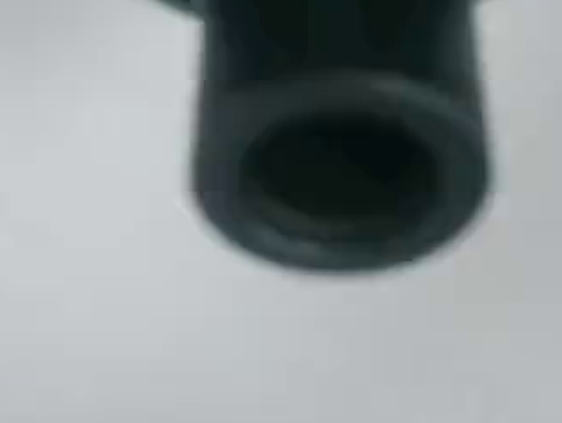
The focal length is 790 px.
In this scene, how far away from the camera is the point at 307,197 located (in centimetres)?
6.9

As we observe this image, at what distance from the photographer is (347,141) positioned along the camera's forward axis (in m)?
0.070

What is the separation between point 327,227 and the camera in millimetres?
68

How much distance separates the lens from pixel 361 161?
2.74 inches
